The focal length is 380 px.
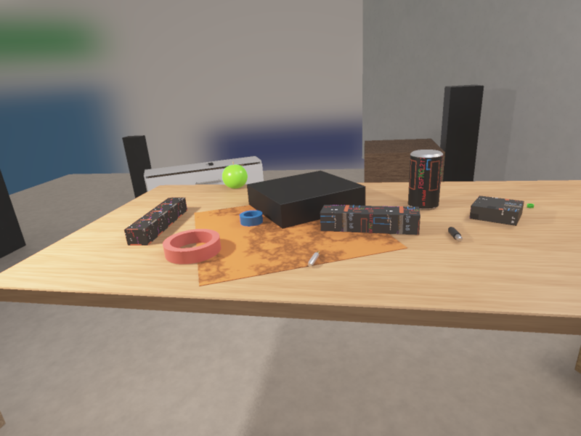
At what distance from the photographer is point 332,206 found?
2.492ft

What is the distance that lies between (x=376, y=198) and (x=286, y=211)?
275 mm

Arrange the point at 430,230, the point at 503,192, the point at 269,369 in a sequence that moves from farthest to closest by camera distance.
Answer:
1. the point at 269,369
2. the point at 503,192
3. the point at 430,230

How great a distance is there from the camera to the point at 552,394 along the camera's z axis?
4.826 feet

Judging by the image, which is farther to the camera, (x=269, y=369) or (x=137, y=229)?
(x=269, y=369)

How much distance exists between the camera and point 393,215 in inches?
27.35

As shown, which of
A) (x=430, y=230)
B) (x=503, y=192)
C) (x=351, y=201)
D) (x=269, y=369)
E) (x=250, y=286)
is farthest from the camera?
(x=269, y=369)

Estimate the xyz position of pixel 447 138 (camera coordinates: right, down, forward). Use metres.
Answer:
(1.100, -0.559, 2.636)

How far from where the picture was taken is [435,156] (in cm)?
77.5

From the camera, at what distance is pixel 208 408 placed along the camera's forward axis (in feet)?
4.963

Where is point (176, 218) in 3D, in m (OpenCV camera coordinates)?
(-0.261, 0.001, 0.858)

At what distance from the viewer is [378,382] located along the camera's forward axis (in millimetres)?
1584

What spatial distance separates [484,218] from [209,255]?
21.06 inches

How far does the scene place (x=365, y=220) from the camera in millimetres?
712

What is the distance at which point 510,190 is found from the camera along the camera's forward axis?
2.983ft

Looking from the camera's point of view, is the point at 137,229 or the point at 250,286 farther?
the point at 137,229

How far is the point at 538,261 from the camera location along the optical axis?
581 millimetres

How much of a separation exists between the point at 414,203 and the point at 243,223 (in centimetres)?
37.4

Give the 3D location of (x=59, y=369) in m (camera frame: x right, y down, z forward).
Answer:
(-1.095, 0.719, 1.782)

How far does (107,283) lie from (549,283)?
659 millimetres

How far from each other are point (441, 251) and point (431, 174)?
8.49 inches

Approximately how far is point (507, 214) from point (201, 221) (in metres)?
0.623

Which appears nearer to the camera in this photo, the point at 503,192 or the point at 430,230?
the point at 430,230
